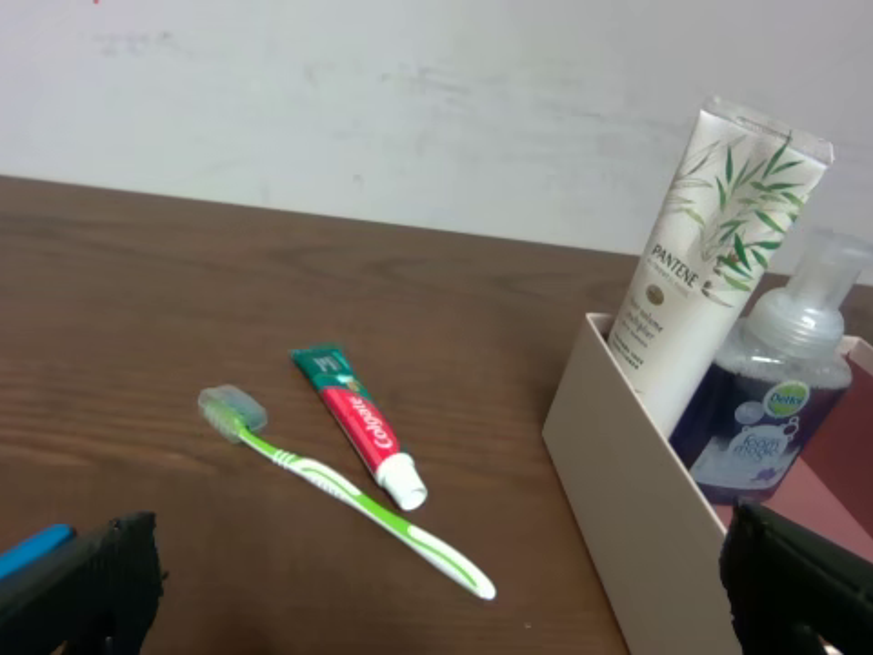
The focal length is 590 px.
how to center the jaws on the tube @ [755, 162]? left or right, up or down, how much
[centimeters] 13.3 to the right; 2.8 up
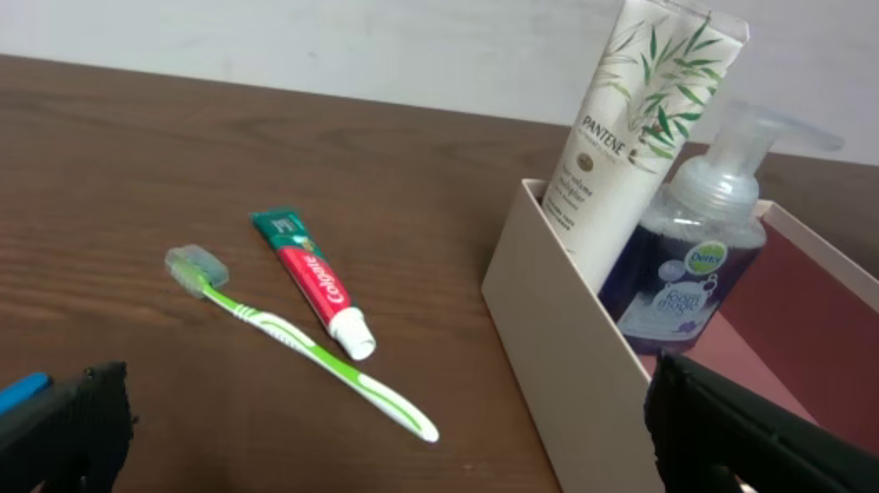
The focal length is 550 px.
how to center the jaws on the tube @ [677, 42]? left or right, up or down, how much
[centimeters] 13.2 to the right; 2.7 up
